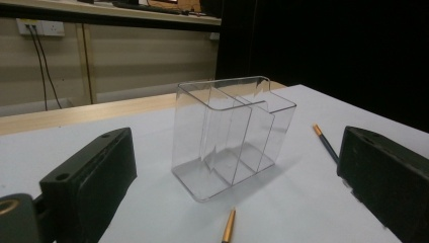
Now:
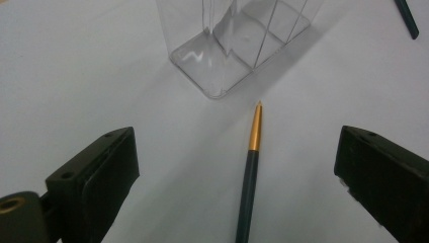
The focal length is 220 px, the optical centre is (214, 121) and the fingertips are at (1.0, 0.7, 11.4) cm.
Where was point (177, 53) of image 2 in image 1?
[177, 168]
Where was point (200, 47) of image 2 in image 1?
[194, 166]
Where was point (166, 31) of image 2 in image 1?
[173, 154]
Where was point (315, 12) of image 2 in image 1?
[275, 156]
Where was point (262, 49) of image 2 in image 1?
[237, 171]
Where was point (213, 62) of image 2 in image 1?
[202, 177]
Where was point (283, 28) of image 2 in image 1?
[254, 163]
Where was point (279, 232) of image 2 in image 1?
out of view
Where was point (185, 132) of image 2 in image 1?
[173, 222]
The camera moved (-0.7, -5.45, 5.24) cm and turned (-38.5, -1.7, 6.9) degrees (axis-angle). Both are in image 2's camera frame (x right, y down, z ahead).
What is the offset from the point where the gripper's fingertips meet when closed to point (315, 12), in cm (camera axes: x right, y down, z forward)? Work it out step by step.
Same point in image 1: (275, 156)
Lens distortion: small
With the camera's turn undone = (275, 156) rotated by (38.5, 1.7, -6.9) degrees = (286, -13)
Shift in x = 286 - 315 = -29 px
Pixels from centre = 286 - 214 = 72 px
Depth = (focal length × move right - pixels from centre × move ahead) / shift = (220 × (-0.7) - 72 × 5.24) / (-29) = (-154 - 377.28) / (-29) = -531.28 / (-29) = 18.3 cm
Right of the camera = (x - centre x) × depth / focal length = (315 - 214) × 18.3 / 220 = 8.4 cm
Down from the camera = (y - centre y) × depth / focal length = (12 - 121) × 18.3 / 220 = -9.1 cm
From the fingertips = (right, down, depth) - fingertips = (8.4, -9.1, 18.3) - (1.0, 0.7, 11.4) = (7.4, -9.8, 6.9) cm
Between the fingers? no
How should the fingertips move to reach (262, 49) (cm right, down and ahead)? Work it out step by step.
Same point in image 1: (237, 171)
Lens distortion: small
With the camera's turn undone = (237, 171) rotated by (38.5, 1.7, -6.9) degrees = (243, 11)
Shift in y = 11 - 49 = -38 px
Pixels from centre = 11 - 121 = -110 px
Depth = (focal length × move down - pixels from centre × move ahead) / shift = (220 × (-5.45) - (-110) × 5.24) / (-38) = (-1199 - (-576.4)) / (-38) = -622.6 / (-38) = 16.4 cm
Right of the camera = (x - centre x) × depth / focal length = (262 - 214) × 16.4 / 220 = 3.6 cm
Down from the camera = (y - centre y) × depth / focal length = (49 - 121) × 16.4 / 220 = -5.4 cm
From the fingertips = (right, down, depth) - fingertips = (3.6, -5.4, 16.4) - (1.0, 0.7, 11.4) = (2.6, -6.1, 5.0) cm
Between the fingers? no
